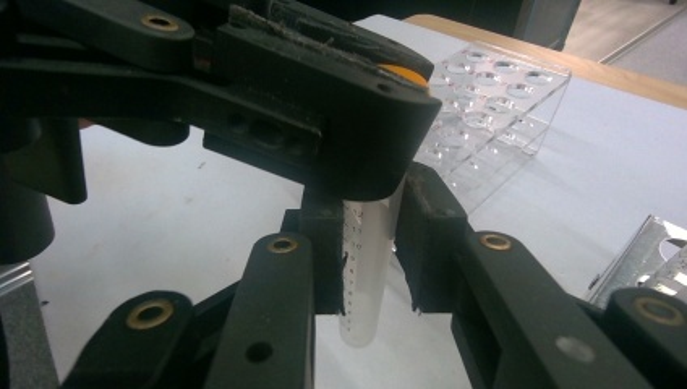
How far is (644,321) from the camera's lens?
54 mm

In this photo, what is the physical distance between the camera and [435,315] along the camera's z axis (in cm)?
19.6

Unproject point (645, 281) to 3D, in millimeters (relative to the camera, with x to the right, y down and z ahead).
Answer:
(106, 30, 123)

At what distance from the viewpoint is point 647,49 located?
197.3 cm

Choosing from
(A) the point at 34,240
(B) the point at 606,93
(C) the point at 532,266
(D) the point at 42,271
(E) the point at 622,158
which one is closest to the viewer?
(C) the point at 532,266

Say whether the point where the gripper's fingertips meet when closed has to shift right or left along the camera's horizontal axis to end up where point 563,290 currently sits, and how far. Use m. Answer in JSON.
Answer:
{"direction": "right", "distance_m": 0.028}

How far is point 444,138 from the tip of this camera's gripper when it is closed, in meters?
0.104

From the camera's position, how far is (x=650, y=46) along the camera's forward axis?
6.544ft

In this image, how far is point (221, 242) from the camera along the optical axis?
239 millimetres

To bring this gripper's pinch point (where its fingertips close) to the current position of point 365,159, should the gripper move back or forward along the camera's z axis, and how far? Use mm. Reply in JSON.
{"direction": "back", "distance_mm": 32}

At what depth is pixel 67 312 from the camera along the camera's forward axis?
20.8cm

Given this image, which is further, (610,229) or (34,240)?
(610,229)

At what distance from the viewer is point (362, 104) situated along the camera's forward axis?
0.238 feet

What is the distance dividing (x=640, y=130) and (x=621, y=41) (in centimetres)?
239.7

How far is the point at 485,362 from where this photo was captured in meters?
0.067

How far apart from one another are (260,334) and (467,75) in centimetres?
24.2

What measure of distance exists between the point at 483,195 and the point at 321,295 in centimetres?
20.2

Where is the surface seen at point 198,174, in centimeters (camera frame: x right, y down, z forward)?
(-12.0, -1.7, 29.1)

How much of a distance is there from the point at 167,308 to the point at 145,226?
22.7cm

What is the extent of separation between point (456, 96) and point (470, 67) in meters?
0.039

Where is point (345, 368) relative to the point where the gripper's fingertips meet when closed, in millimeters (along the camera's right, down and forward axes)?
(-7, 82, 65)

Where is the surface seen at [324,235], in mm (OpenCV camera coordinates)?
(-4, 9, 76)

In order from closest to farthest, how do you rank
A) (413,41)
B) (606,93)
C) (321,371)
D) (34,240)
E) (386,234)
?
(386,234) < (34,240) < (321,371) < (606,93) < (413,41)

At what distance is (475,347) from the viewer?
2.78 inches

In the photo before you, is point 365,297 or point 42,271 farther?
point 42,271

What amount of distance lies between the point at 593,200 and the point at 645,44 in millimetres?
2517

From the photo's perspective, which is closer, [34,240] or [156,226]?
[34,240]
